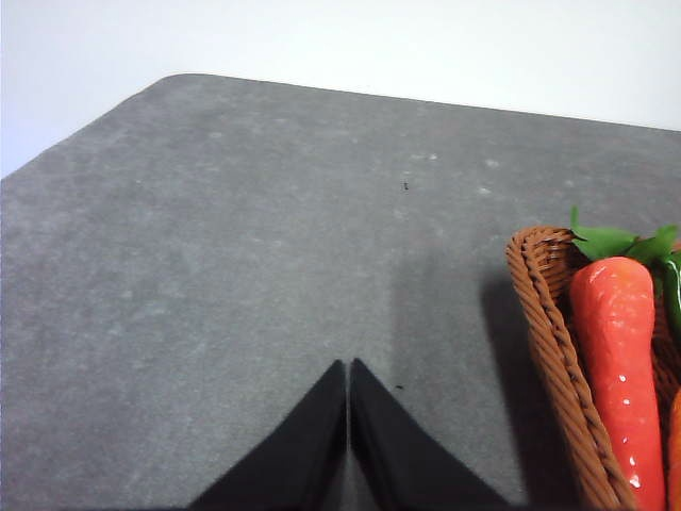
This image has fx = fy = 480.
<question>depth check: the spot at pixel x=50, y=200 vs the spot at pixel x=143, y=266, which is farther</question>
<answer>The spot at pixel x=50, y=200.</answer>
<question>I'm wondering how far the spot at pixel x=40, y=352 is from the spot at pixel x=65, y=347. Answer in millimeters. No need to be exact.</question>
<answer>12 mm.</answer>
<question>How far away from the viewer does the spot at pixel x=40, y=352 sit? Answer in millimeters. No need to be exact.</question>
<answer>269 mm.</answer>
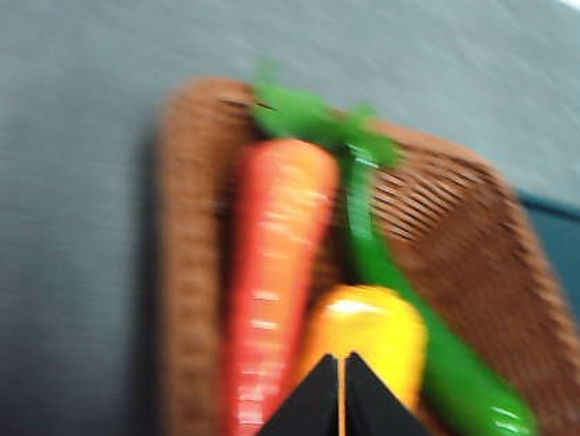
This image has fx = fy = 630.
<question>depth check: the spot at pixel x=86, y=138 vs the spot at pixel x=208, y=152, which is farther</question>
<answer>The spot at pixel x=86, y=138.</answer>
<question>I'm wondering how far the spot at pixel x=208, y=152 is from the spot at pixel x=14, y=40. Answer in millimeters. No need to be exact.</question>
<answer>140 mm.</answer>
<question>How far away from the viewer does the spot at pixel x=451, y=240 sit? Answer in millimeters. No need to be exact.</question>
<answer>353 mm.</answer>
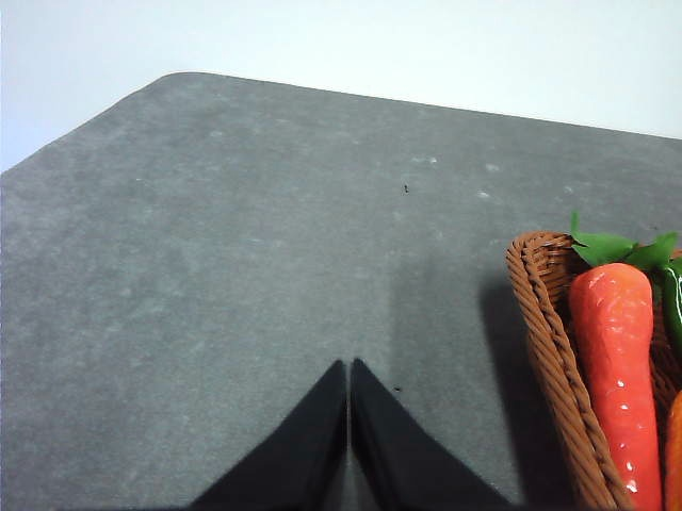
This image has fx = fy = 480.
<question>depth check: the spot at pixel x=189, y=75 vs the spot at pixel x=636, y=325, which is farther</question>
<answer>The spot at pixel x=189, y=75.</answer>
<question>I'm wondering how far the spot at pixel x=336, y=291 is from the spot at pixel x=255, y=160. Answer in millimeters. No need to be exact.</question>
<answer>221 mm.</answer>
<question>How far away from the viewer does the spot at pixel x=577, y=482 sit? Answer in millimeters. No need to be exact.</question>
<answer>173 mm.</answer>
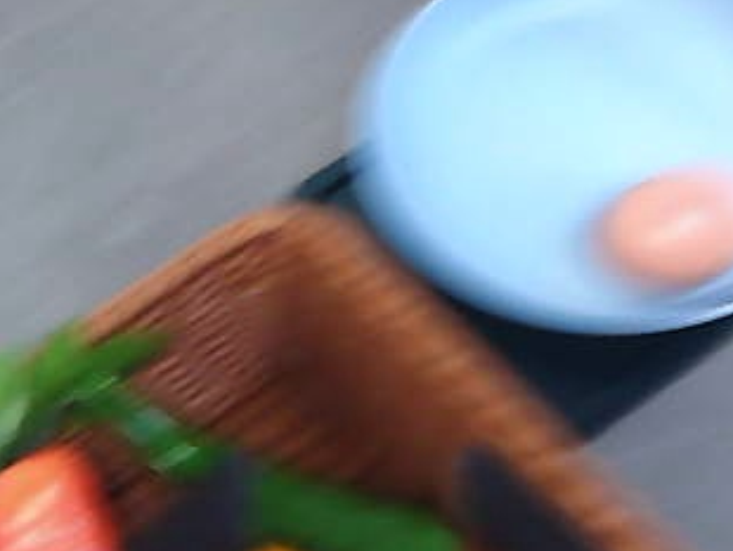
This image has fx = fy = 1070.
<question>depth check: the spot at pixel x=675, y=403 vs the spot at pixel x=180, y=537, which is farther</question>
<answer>The spot at pixel x=675, y=403.</answer>
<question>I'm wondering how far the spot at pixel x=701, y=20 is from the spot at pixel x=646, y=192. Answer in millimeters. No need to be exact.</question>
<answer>120 mm.</answer>
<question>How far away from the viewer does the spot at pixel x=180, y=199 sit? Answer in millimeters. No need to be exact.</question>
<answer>490 mm.</answer>
